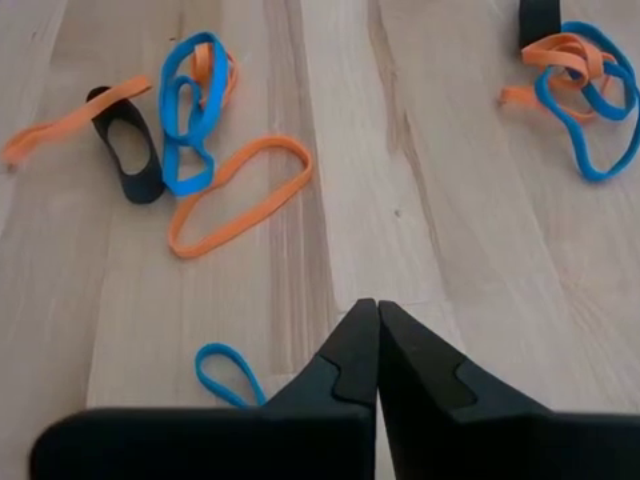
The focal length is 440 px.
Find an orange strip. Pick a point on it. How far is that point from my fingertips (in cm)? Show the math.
Where the fingertips would meet: pixel (382, 315), depth ≈ 10.9 cm
Orange strip: pixel (264, 208), depth ≈ 19.1 cm
Forward = object depth − fingertip depth = 19.1 − 10.9 = 8.2 cm
Right of the fingertips ≈ -4.4 cm
Down from the fingertips ≈ -3.3 cm
Total distance = √(forward² + right² + down²) = √(8.2² + (-4.4)² + (-3.3)²) = 9.9 cm
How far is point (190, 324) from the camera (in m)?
0.168
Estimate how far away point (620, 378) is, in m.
0.161
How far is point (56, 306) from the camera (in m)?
0.171
